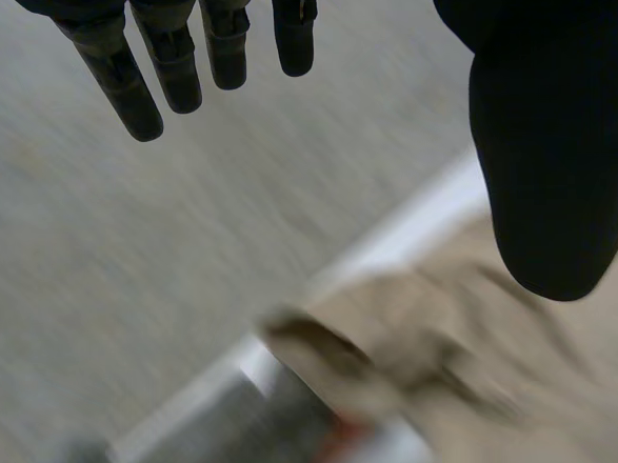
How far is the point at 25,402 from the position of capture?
1.794ft

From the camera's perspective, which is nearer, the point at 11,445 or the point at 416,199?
the point at 11,445

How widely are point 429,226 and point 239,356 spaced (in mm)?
365

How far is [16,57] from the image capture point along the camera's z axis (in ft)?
1.78

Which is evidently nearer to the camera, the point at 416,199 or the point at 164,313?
the point at 164,313

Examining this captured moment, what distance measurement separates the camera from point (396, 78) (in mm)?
793

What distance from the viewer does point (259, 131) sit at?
0.68 meters

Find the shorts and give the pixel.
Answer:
(560,398)

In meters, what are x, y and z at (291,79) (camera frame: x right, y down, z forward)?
(-0.030, -0.259, 0.703)

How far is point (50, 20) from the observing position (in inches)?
21.97

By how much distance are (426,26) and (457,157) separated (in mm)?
268

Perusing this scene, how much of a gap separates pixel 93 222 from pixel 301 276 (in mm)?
333

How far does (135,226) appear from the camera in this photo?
603mm

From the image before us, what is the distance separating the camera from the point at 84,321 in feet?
1.89

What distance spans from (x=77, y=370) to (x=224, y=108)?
442 millimetres

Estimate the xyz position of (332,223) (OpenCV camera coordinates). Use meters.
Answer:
(0.041, -0.014, 0.737)

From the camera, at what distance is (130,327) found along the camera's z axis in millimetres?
600

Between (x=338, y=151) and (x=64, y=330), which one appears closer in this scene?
(x=64, y=330)
